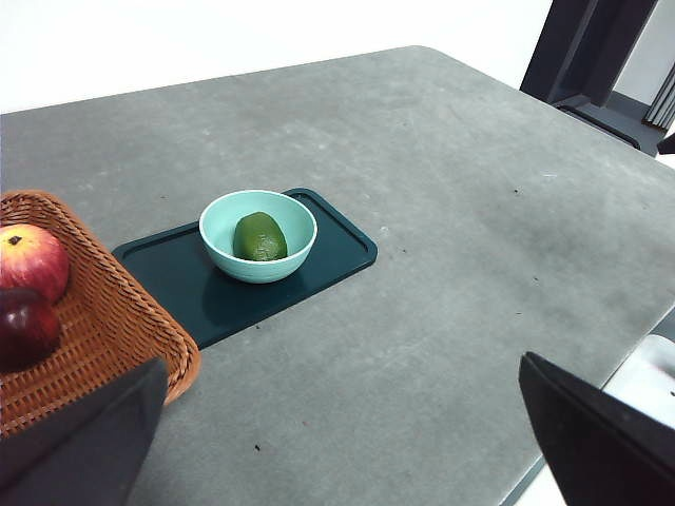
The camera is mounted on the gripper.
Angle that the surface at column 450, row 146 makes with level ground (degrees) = 0
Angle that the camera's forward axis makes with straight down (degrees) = 48
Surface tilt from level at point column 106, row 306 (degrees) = 66
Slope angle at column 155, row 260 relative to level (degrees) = 1
